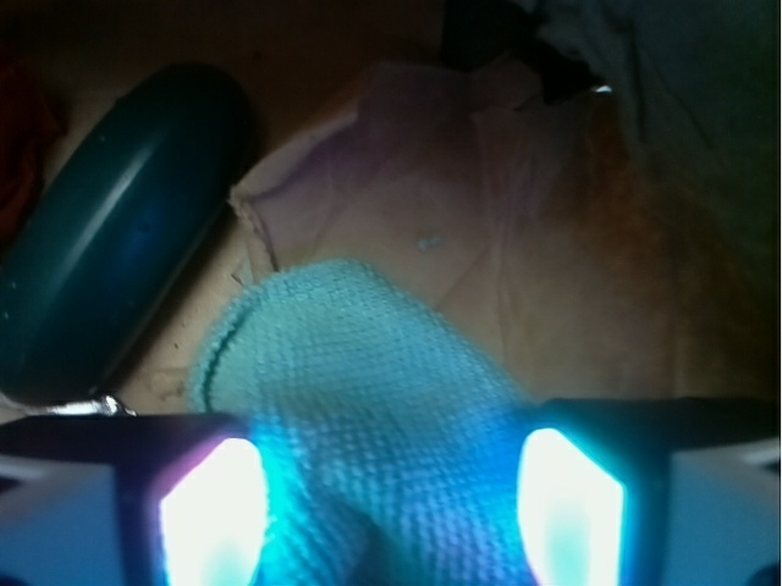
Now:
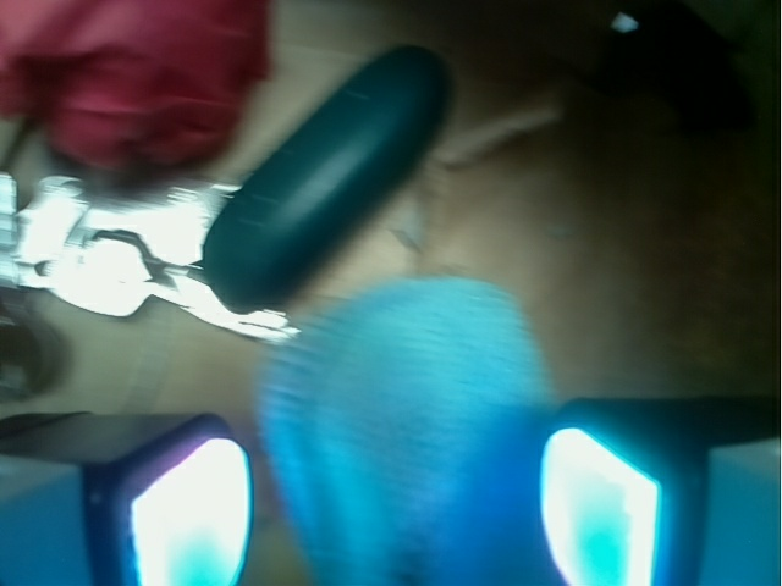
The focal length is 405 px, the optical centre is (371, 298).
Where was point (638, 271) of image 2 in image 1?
[530, 274]
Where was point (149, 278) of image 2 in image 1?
out of view
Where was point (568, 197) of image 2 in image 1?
[432, 199]
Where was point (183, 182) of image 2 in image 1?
out of view
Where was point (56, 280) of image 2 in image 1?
out of view
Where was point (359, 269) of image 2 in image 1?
[190, 332]
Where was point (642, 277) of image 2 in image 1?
[536, 280]
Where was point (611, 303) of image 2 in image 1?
[505, 317]
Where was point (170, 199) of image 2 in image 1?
out of view
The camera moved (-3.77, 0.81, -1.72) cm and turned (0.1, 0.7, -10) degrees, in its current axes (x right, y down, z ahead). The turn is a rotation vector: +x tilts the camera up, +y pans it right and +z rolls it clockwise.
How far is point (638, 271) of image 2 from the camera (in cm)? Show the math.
Same point in image 1: (530, 274)
Lens distortion: too large to triangulate
Estimated depth ≈ 10.5 cm
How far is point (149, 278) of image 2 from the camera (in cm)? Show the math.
Same point in image 1: out of view, so can't triangulate
Estimated depth ≈ 9.1 cm
